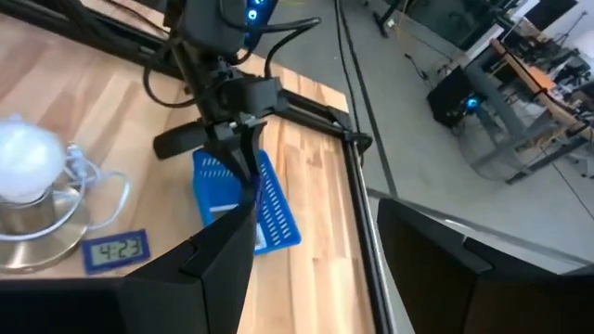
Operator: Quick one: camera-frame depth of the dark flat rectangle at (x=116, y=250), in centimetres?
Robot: Looks like 32.7 cm.
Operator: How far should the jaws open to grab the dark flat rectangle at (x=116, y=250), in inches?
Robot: Maybe 1.4 in.
